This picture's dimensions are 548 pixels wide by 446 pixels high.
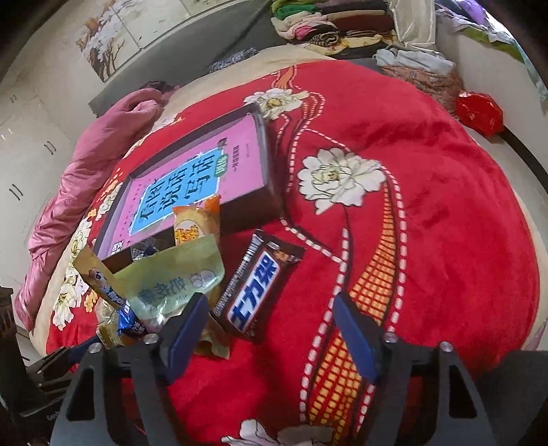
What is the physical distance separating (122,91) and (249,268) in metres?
2.49

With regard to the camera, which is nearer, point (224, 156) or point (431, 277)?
point (431, 277)

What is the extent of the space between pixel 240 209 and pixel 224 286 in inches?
2.60

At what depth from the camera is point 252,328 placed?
0.445ft

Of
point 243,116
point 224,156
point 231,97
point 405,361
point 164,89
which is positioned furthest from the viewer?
point 164,89

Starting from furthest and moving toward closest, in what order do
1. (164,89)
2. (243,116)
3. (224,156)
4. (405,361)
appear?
(164,89)
(243,116)
(224,156)
(405,361)

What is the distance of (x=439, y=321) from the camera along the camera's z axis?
9.8cm

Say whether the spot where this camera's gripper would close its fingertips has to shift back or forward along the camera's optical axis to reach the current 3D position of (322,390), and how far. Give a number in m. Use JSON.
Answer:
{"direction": "back", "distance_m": 0.028}

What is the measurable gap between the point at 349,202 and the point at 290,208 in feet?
0.18

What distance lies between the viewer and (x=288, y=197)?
0.20 m

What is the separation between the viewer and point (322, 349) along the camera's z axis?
0.11 meters

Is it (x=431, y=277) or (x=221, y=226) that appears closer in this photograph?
(x=431, y=277)

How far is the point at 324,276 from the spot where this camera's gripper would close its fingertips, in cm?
3.8

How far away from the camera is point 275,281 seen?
139 mm

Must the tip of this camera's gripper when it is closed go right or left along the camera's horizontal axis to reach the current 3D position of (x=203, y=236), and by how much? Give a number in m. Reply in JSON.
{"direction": "left", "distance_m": 0.047}

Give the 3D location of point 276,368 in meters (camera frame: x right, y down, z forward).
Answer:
(0.003, 0.084, 0.120)

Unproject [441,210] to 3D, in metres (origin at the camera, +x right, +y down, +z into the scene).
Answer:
(0.136, -0.024, 0.127)

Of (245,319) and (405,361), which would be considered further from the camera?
(245,319)

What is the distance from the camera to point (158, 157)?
13.62 inches

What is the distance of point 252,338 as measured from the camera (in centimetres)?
13.7

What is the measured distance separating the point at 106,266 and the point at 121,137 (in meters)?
0.77

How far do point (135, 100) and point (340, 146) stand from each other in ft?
4.50

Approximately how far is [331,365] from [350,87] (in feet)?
1.20

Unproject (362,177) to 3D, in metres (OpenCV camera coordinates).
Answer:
(0.082, -0.056, 0.170)

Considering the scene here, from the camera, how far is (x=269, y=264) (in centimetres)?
14.2

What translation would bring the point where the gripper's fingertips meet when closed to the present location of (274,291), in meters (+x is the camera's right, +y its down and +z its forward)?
(0.001, -0.002, 0.010)

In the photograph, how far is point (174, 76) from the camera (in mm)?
1392
